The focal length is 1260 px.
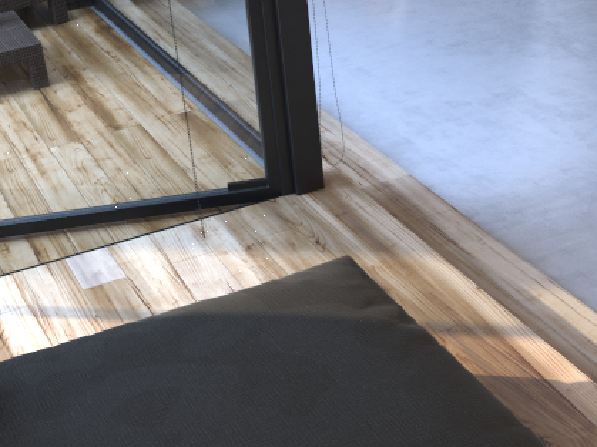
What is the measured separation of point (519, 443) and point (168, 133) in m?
2.00

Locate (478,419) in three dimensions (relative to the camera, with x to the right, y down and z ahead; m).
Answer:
(0.34, 0.37, 2.44)

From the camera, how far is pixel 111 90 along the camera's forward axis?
397cm

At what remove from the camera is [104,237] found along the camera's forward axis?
4115 mm

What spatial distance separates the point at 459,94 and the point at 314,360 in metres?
2.85

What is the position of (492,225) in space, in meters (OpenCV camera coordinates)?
(0.64, 0.01, 4.29)

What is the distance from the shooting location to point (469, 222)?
4.11 metres

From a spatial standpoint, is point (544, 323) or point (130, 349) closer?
point (130, 349)

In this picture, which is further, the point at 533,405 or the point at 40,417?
the point at 533,405

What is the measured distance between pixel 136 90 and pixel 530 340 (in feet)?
4.87

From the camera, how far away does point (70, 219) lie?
4.14 m

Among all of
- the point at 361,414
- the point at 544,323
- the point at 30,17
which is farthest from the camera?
the point at 30,17

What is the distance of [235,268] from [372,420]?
140 cm

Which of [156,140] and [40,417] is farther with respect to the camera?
[156,140]

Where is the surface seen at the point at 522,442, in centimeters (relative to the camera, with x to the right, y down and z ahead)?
(41, 41, 239)

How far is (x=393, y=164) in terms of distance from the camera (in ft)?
14.9

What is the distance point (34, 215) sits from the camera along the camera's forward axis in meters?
4.14

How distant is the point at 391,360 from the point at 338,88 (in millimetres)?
2986

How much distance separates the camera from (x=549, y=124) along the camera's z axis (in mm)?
4953

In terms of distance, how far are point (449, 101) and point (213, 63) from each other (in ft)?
5.07

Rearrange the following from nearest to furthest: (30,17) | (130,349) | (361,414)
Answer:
(361,414) < (130,349) < (30,17)

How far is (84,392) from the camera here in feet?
8.62

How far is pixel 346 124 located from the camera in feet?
16.9
